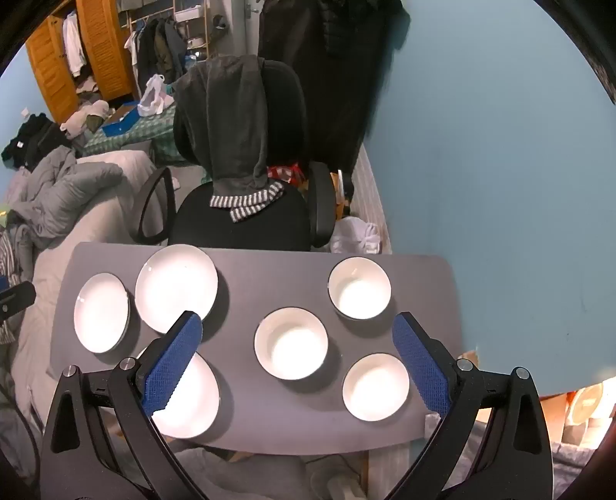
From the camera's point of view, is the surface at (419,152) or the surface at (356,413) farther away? surface at (419,152)
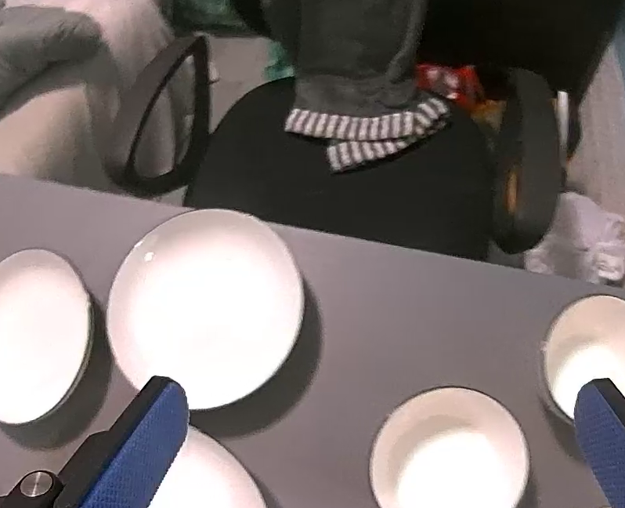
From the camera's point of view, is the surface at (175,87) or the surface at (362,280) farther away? surface at (175,87)
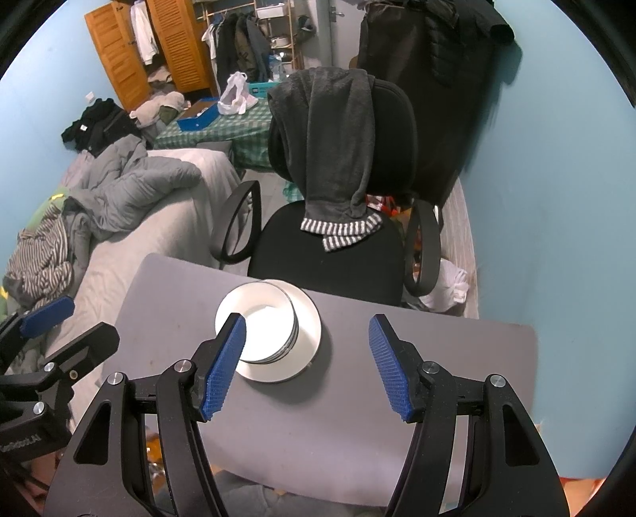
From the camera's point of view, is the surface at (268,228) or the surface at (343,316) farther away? surface at (268,228)
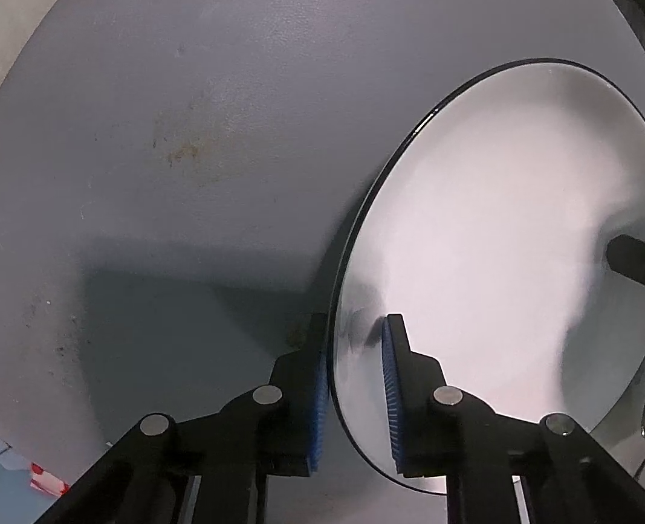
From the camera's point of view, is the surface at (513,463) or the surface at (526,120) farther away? surface at (526,120)
